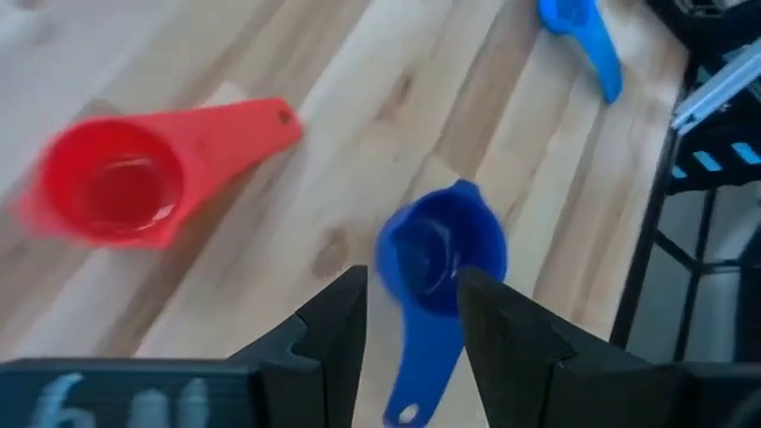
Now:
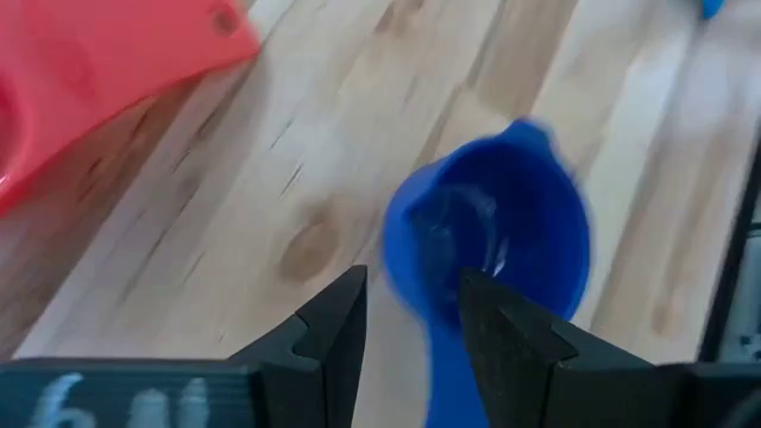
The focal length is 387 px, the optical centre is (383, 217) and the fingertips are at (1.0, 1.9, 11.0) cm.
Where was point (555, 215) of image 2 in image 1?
[486, 237]
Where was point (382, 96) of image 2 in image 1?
[378, 160]
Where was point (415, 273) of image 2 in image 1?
[398, 274]
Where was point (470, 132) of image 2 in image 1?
[435, 183]
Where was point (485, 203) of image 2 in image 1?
[444, 231]
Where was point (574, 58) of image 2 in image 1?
[509, 136]
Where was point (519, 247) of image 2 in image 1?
[466, 259]
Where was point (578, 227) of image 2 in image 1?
[498, 247]
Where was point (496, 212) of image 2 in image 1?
[451, 236]
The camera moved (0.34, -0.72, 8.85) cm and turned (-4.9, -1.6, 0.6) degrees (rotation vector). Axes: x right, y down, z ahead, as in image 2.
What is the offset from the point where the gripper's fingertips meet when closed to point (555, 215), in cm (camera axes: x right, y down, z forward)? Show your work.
In image 1: (486, 237)
Lens distortion: small
Without the rotation = (486, 237) rotated by (4.9, 1.6, -0.6) degrees = (498, 203)
Parallax in x = 498 - 555 = -57 px
Pixels from centre = 498 - 383 = 115 px
Depth = (focal length × move right - pixels from centre × move ahead) / parallax = (387 × 0.34 - 115 × 8.85) / (-57) = (131.58 - 1017.75) / (-57) = -886.17 / (-57) = 15.5 cm
Right of the camera = (x - centre x) × depth / focal length = (555 - 383) × 15.5 / 387 = 6.9 cm
Down from the camera = (y - centre y) × depth / focal length = (215 - 217) × 15.5 / 387 = -0.1 cm
From the fingertips = (right, down, depth) - fingertips = (6.9, -0.1, 15.5) - (1.0, 1.9, 11.0) = (5.9, -2.0, 4.5) cm
Would closing now pinch that exact spot? no
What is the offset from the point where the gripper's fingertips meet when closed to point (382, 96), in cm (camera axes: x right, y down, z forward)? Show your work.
In image 1: (378, 160)
Lens distortion: small
Without the rotation = (378, 160) rotated by (4.9, 1.6, -0.6) degrees = (388, 126)
Parallax in y = 126 - 96 = 30 px
Pixels from centre = 126 - 217 = -91 px
Depth = (focal length × move down - pixels from centre × move ahead) / parallax = (387 × (-0.72) - (-91) × 8.85) / 30 = (-278.64 - (-805.35)) / 30 = 526.71 / 30 = 17.6 cm
Right of the camera = (x - centre x) × depth / focal length = (382 - 383) × 17.6 / 387 = 0.0 cm
Down from the camera = (y - centre y) × depth / focal length = (96 - 217) × 17.6 / 387 = -5.5 cm
From the fingertips = (right, down, depth) - fingertips = (0.0, -5.5, 17.6) - (1.0, 1.9, 11.0) = (-1.0, -7.4, 6.6) cm
Would closing now pinch that exact spot? no
